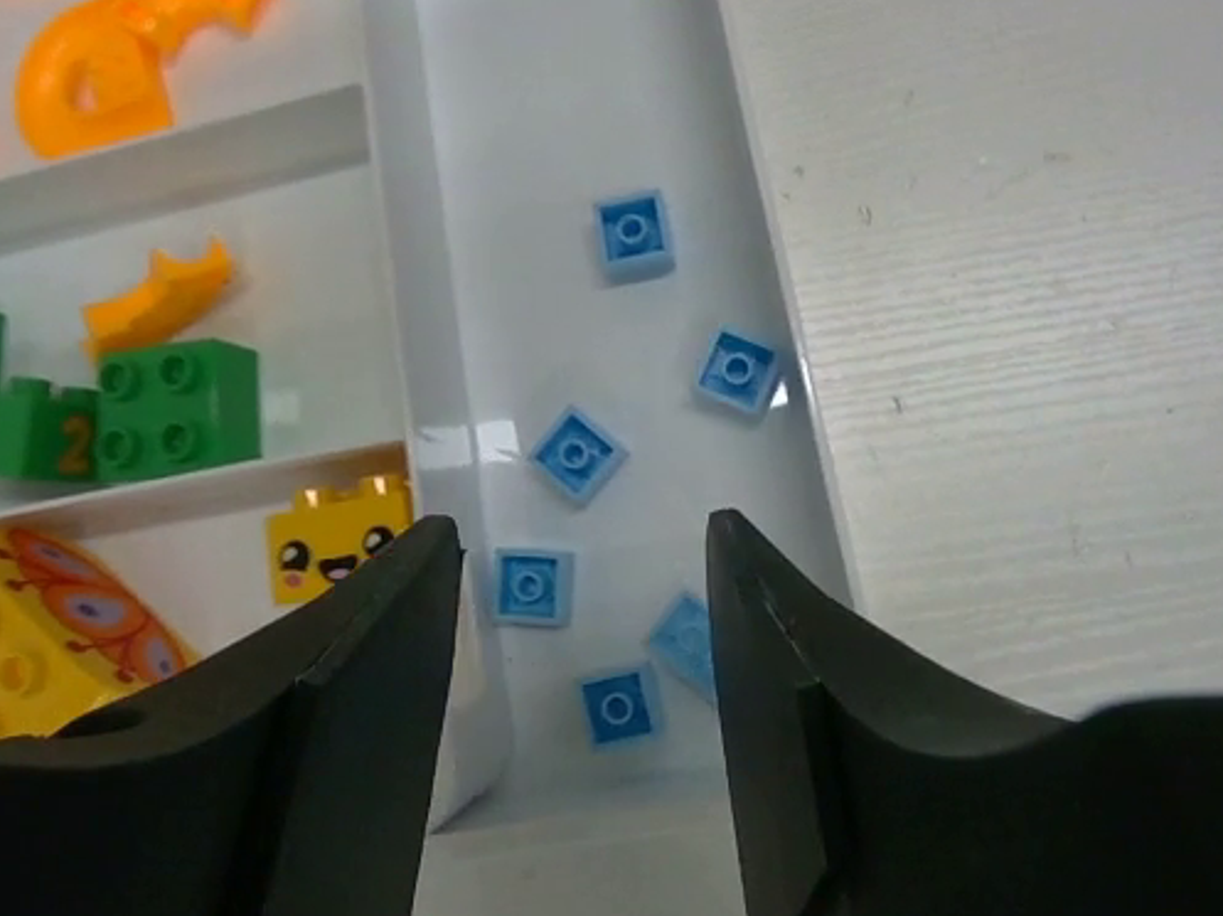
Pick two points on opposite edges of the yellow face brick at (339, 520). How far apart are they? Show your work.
Physical size ≈ 3.3 cm
Endpoints: (270, 572), (400, 475)
Size in pixels = √((400 - 270)² + (572 - 475)²) = 162 px
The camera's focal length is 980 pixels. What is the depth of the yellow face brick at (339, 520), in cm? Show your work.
Distance = focal length · physical size / size in pixels = 980 · 3.3 / 162 = 20.0 cm
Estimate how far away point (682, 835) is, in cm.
21.2
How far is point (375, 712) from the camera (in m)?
0.101
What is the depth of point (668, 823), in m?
0.213
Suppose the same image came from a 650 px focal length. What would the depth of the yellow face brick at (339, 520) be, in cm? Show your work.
Distance = focal length · physical size / size in pixels = 650 · 3.3 / 162 = 13.2 cm
